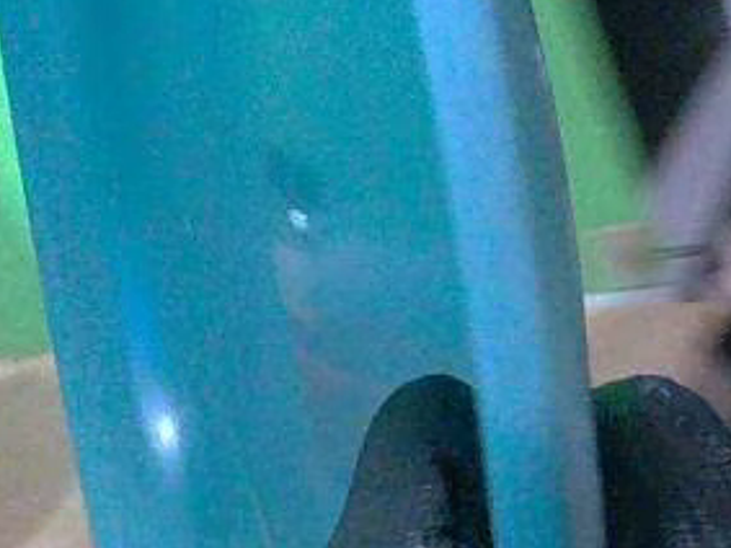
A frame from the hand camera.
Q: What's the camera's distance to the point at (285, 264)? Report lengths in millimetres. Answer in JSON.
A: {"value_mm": 155}
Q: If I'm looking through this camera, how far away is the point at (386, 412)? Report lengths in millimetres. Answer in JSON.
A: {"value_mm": 85}
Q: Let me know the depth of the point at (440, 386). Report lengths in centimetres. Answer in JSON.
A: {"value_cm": 8.3}
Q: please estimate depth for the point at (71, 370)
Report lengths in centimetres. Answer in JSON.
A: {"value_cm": 20.6}
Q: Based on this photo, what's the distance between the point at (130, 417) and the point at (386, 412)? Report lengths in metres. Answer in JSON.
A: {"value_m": 0.127}
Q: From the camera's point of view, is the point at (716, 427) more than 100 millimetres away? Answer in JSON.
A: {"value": false}
